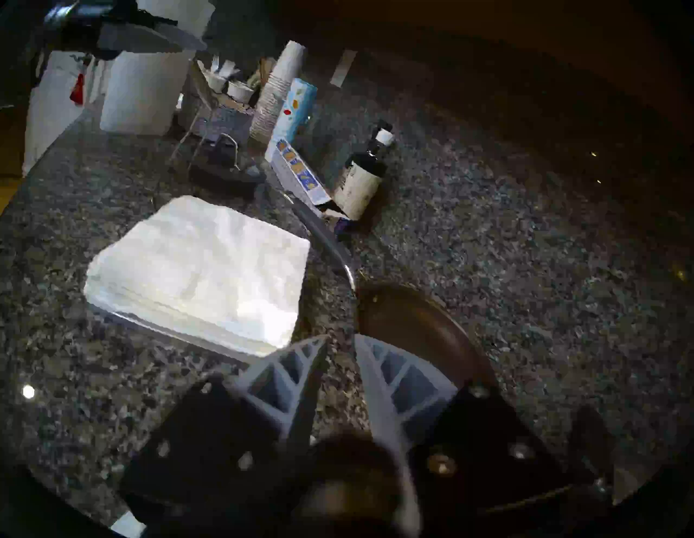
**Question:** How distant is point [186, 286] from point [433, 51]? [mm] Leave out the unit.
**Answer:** 630

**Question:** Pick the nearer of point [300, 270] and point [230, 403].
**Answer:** point [230, 403]

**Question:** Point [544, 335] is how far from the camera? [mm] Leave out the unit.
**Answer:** 334

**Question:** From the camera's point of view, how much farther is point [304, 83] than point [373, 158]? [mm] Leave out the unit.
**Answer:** 96

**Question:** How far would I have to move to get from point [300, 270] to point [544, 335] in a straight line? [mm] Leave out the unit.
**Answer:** 344

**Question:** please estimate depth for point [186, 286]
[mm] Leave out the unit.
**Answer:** 206

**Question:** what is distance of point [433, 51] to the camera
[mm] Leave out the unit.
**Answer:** 485

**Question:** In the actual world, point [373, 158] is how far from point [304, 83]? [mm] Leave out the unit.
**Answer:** 288

